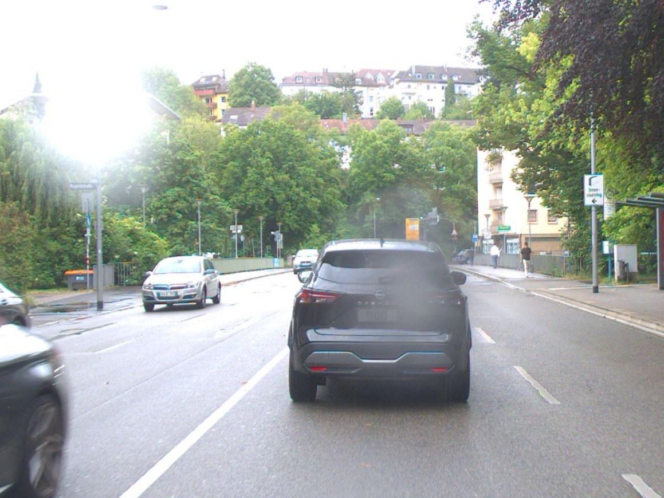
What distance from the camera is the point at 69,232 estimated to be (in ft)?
137

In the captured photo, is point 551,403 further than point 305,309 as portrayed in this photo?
Yes

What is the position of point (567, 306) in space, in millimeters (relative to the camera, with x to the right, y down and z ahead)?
(6219, 1460, 24007)

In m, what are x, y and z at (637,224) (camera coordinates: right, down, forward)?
(11.38, -0.88, 33.60)

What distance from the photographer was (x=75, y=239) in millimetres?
41436

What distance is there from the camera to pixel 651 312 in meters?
18.7

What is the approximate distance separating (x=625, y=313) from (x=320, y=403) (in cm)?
1265

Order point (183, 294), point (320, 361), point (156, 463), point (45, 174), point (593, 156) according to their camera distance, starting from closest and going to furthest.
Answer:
point (156, 463) < point (320, 361) < point (183, 294) < point (593, 156) < point (45, 174)

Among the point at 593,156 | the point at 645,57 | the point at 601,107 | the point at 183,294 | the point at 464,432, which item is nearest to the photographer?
the point at 464,432

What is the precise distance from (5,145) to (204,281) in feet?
61.2

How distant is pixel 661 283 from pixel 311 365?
21.2 meters

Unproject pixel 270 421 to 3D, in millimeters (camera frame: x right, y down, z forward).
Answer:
(-544, 1476, 8419)

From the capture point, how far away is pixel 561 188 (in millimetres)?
42597

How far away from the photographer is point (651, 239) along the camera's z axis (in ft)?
108

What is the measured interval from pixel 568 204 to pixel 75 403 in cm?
4444

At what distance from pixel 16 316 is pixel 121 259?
36.5 meters

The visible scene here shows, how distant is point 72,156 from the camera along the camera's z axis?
41743 millimetres

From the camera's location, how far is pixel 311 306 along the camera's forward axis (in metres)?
8.67

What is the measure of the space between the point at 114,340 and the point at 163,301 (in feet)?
29.8

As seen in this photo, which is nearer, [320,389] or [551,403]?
[320,389]

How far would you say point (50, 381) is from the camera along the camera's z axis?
5.86 meters

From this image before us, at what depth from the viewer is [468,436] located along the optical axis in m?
7.50

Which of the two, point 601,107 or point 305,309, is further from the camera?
point 601,107
